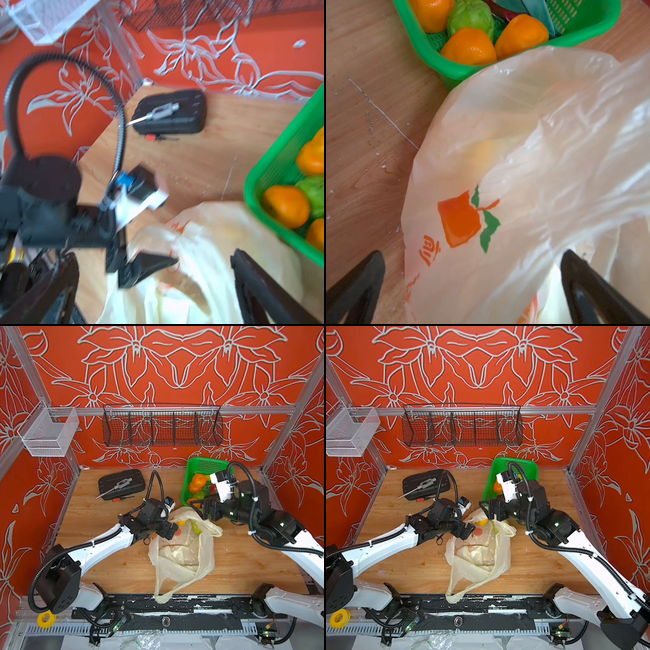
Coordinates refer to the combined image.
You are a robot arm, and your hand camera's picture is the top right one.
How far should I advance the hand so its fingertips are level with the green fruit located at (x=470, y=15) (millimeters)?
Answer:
221mm
